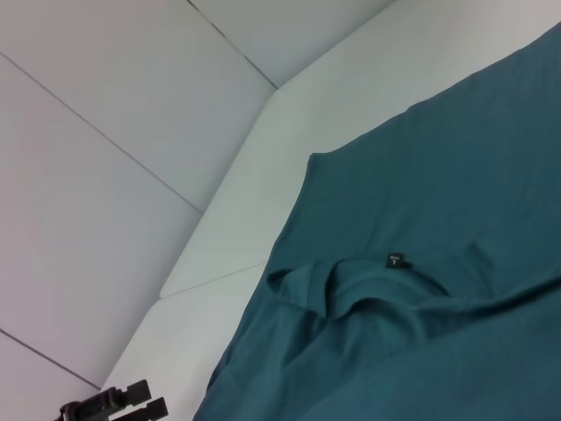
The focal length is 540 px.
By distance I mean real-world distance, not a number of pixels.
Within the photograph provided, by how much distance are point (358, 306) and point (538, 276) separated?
173 millimetres

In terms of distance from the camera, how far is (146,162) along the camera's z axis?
1082 millimetres

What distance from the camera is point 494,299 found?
373 millimetres

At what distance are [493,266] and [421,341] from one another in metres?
0.077

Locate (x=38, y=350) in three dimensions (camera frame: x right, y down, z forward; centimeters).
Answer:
(-39.7, 23.0, 89.4)

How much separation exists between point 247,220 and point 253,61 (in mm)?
542

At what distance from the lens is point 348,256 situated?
1.839ft

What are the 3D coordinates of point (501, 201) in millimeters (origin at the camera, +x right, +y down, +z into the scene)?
(179, -8, 439)

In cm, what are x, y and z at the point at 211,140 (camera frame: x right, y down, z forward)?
(-15.1, -15.3, 118.1)

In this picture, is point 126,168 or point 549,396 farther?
point 126,168

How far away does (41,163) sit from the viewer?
37.96 inches

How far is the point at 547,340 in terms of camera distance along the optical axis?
0.327 meters

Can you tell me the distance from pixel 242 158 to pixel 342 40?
0.322 metres

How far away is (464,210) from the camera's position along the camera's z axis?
18.37 inches

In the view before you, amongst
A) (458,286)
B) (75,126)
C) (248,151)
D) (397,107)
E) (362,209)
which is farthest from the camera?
(248,151)

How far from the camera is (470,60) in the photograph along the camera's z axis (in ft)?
2.085

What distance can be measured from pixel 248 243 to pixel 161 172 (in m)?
0.370

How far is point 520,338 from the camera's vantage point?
0.342m

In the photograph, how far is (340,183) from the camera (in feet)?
2.268

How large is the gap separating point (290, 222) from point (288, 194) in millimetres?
91

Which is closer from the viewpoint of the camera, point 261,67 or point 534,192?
point 534,192

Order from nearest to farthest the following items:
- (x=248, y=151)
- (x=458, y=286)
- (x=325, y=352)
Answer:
1. (x=458, y=286)
2. (x=325, y=352)
3. (x=248, y=151)

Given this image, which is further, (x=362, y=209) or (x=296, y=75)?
(x=296, y=75)
